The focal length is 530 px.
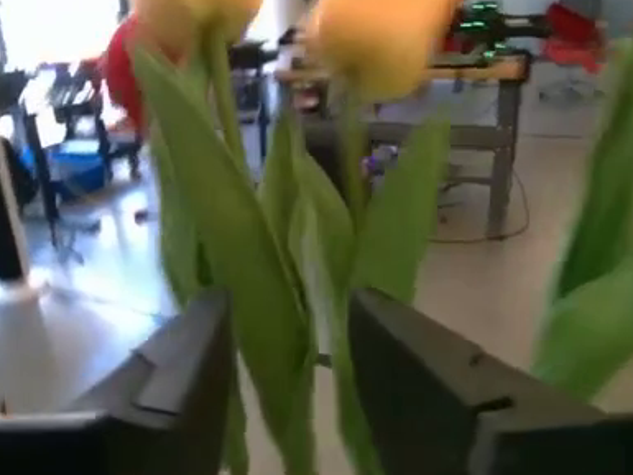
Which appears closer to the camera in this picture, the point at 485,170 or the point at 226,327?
the point at 226,327

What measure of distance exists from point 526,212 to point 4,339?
285.7cm

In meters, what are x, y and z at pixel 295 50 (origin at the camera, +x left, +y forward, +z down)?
(0.145, 3.436, -1.217)

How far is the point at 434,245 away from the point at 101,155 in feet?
8.474

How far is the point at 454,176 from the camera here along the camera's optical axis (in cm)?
338.3

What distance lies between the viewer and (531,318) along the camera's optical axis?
224.7cm

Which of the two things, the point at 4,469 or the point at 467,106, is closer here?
the point at 4,469

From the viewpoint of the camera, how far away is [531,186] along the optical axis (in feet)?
12.337

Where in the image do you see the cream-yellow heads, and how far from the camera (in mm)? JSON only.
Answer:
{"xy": [388, 2], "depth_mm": 138}

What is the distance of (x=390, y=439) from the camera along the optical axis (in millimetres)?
86

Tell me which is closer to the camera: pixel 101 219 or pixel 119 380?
pixel 119 380

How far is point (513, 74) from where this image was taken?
2658 mm

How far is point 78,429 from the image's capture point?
3.4 cm

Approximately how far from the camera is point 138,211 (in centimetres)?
341.6

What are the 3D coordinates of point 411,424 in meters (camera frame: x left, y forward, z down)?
(-0.013, 0.079, 0.026)

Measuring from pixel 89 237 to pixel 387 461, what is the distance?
327.3 centimetres

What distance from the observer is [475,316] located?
7.416ft

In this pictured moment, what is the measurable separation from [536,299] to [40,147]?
9.199ft
